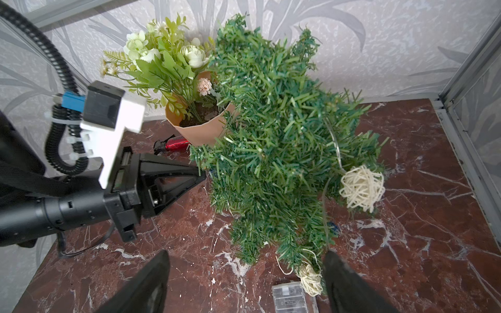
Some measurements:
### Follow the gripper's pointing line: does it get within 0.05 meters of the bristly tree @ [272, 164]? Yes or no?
Yes

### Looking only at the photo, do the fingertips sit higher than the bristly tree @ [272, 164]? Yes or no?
No.

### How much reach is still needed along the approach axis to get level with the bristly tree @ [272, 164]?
Along where the gripper points, the separation between its tips and the bristly tree @ [272, 164] is 0.081 meters.

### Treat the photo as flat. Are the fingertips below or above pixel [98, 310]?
The fingertips appear above pixel [98, 310] in the photo.

